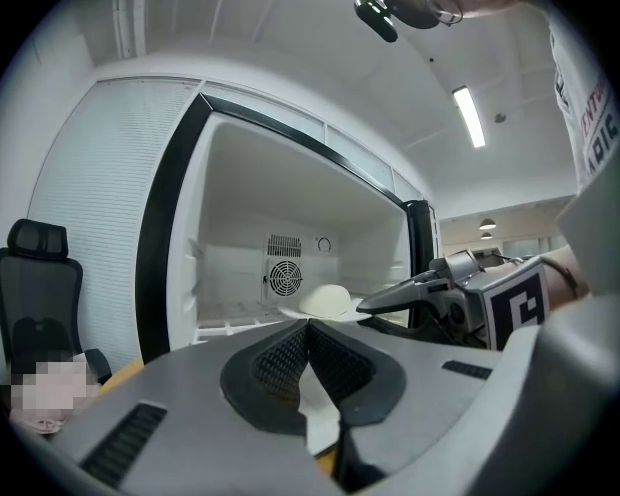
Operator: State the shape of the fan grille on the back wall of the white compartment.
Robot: The fan grille is round.
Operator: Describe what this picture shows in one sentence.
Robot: A wide-angle view over a grey gripper shows the open, white interior of a fridge-like appliance with a pale rounded object near its front, in a bright room with an office chair to the left.
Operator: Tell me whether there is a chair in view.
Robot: Yes, there is a black office chair on the left.
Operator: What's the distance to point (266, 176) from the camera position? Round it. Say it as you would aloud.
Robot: Seventeen centimetres
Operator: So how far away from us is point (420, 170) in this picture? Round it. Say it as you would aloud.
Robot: Two hundred forty centimetres
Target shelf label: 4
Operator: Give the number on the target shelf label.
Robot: Shelf 4
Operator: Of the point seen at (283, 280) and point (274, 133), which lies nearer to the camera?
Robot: Point (274, 133)
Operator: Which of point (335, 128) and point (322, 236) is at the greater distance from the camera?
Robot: Point (335, 128)
